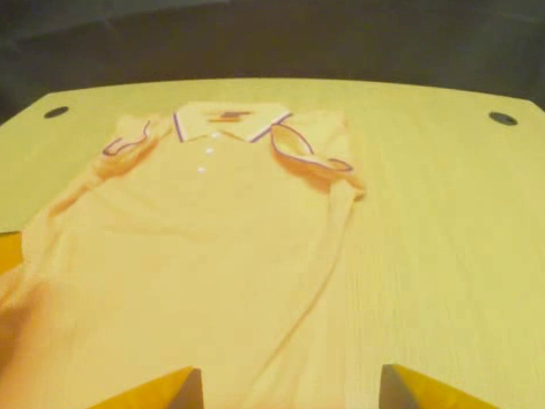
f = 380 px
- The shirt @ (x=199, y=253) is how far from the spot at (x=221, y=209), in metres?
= 0.066
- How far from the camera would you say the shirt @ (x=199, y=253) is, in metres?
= 0.318
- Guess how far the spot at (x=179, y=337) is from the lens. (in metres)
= 0.248
